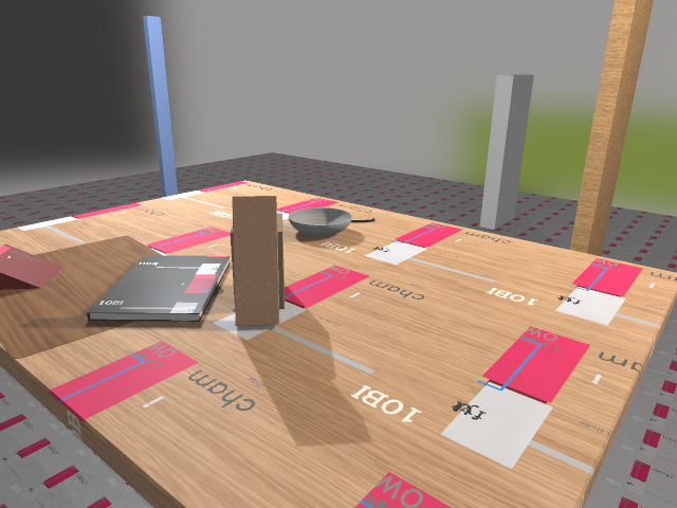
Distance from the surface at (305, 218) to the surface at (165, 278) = 34.1 cm
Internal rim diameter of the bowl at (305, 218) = 11.5 cm
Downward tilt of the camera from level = 20 degrees
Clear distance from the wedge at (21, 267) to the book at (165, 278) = 10.4 cm
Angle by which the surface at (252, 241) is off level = 72 degrees
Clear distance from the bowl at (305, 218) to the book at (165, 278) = 15.3 cm
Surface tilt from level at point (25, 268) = 28 degrees
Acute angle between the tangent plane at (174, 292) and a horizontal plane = 0 degrees
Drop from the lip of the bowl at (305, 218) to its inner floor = 2.8 cm
